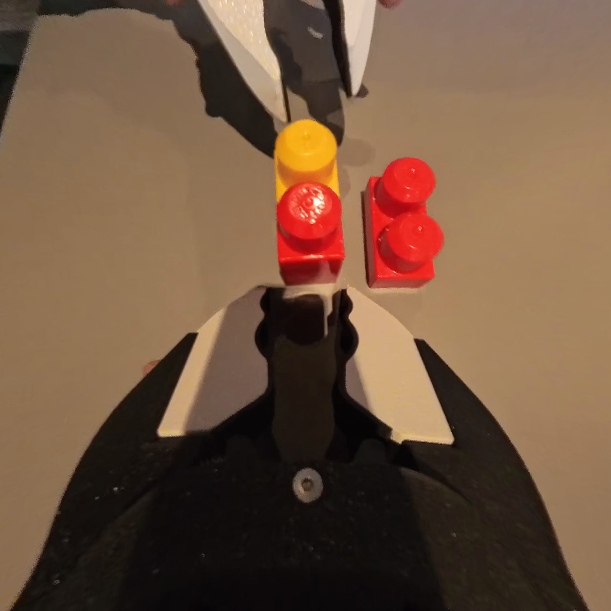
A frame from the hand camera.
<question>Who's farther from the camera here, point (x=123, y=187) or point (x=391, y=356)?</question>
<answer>point (x=123, y=187)</answer>
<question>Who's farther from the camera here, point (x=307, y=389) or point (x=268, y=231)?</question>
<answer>point (x=268, y=231)</answer>
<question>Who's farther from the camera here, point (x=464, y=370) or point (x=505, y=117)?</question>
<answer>point (x=505, y=117)</answer>
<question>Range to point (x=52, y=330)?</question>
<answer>15.1cm</answer>
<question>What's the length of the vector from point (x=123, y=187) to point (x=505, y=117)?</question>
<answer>26.9cm</answer>
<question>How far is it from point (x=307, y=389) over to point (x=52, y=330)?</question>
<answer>15.4cm</answer>
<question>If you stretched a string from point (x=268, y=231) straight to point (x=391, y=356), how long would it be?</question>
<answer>11.4cm</answer>
